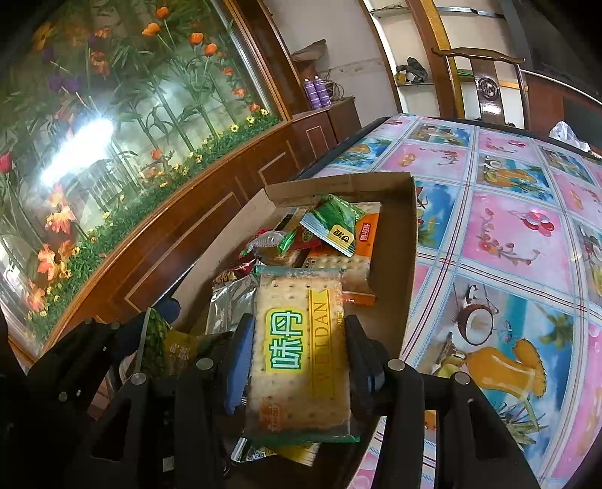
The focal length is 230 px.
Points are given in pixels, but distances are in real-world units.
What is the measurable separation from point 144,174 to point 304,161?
0.943 m

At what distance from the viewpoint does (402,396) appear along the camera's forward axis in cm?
5.9

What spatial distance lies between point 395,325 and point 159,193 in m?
0.976

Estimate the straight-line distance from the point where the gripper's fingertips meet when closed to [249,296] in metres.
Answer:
0.038

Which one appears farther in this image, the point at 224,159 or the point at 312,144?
the point at 312,144

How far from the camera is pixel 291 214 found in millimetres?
262

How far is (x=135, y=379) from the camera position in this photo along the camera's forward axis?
6.1 cm

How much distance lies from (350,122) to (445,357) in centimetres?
165.1

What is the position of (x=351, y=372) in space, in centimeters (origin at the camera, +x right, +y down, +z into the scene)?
(2.3, 4.8, 8.8)

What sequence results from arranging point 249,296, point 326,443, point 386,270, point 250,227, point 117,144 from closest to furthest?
1. point 326,443
2. point 249,296
3. point 386,270
4. point 250,227
5. point 117,144

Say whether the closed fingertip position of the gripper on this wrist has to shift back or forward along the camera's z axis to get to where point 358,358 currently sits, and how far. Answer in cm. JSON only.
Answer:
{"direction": "back", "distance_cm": 4.5}

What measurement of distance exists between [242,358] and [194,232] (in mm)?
948

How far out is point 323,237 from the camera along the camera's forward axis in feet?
0.600

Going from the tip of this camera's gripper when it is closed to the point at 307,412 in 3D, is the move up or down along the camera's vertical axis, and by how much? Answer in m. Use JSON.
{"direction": "down", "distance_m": 0.028}

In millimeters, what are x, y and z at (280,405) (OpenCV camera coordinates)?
(-7, 62, 84)

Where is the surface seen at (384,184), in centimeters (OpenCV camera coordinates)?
(9.8, -8.4, 23.7)

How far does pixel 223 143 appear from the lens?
987 mm

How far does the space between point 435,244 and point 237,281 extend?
17.7 cm

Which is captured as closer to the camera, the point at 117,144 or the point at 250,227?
the point at 250,227

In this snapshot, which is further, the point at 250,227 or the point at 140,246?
the point at 140,246

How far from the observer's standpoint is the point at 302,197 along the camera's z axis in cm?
30.3

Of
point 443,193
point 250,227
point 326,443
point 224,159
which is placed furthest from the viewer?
point 224,159

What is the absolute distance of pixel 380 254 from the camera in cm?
19.1

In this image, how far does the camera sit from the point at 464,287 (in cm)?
14.6

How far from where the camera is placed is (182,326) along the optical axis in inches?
8.45

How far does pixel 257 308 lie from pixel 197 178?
3.098 feet

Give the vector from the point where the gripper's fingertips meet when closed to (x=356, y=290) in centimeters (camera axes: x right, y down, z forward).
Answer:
(4.2, -1.4, 3.4)
